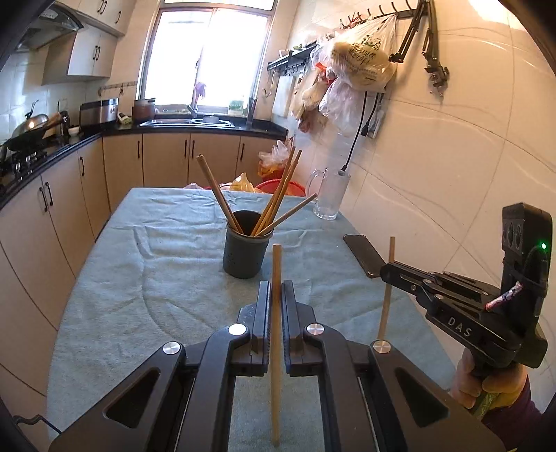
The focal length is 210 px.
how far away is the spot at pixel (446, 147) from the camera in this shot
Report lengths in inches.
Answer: roughly 16.1 inches
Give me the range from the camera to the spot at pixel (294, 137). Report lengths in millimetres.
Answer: roughly 1373 millimetres
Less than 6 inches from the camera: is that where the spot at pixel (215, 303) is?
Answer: no
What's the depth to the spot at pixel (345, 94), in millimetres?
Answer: roughly 699 millimetres
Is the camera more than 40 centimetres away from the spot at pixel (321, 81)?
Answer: yes
